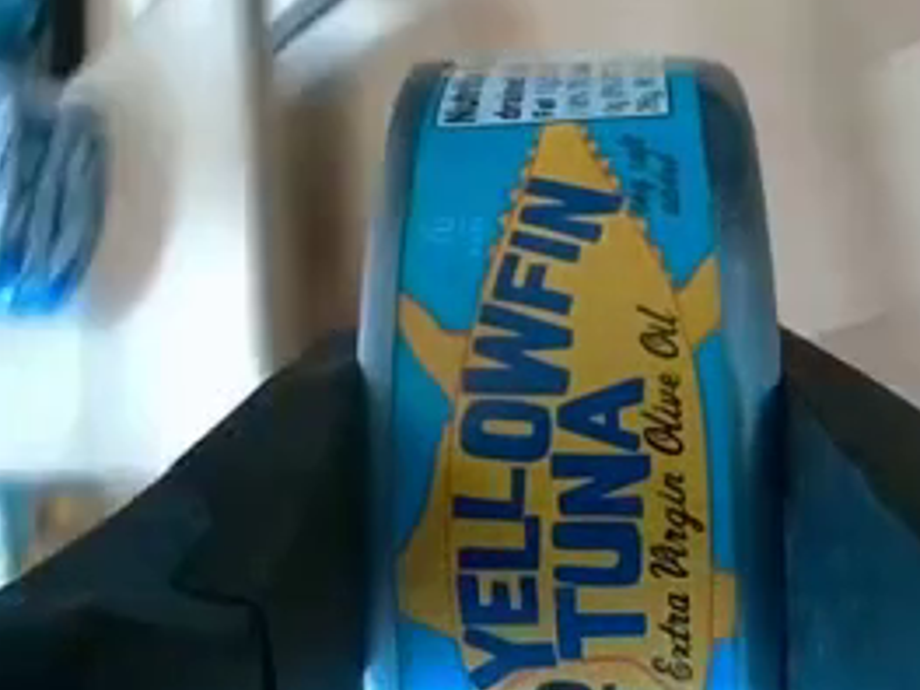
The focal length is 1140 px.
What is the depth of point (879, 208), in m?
0.229
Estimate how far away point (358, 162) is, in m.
0.369
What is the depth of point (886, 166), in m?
0.229
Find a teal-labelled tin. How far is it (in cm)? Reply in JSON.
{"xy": [568, 281], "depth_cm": 9.0}
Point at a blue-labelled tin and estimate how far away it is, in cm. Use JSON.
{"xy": [26, 138], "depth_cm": 38.6}
